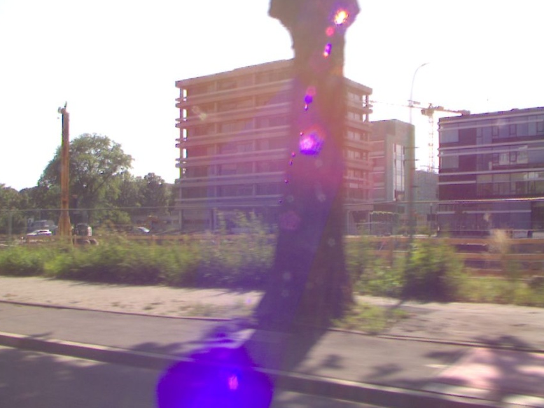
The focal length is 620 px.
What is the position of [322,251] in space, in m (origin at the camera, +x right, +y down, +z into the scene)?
(0.71, 0.64, 8.78)

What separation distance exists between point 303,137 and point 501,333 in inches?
144

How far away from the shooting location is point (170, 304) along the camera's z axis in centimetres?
1099

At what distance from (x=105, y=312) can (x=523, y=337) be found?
21.1 feet

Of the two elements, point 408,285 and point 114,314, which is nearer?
point 114,314

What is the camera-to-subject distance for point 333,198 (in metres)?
8.89

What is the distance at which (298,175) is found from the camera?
8.96 m

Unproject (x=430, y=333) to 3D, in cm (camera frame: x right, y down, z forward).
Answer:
(198, 157, 780)

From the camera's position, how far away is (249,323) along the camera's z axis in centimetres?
880

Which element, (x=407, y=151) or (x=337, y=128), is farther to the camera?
(x=407, y=151)

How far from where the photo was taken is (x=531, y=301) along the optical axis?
10.6 metres

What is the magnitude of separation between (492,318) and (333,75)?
404cm

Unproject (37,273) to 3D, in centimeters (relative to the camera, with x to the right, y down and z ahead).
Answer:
(-642, 183, 1698)

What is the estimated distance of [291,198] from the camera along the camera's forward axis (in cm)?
904

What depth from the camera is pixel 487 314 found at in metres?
9.35

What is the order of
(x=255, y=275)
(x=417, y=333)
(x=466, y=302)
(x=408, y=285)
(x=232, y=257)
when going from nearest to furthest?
1. (x=417, y=333)
2. (x=466, y=302)
3. (x=408, y=285)
4. (x=255, y=275)
5. (x=232, y=257)

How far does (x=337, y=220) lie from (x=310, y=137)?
121 centimetres

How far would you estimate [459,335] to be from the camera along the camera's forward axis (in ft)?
25.4

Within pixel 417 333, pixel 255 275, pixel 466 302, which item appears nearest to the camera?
pixel 417 333

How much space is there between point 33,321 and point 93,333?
152 centimetres

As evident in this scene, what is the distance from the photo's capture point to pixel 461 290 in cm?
1140

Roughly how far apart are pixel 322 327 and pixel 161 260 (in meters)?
7.45

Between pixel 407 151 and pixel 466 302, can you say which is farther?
pixel 407 151
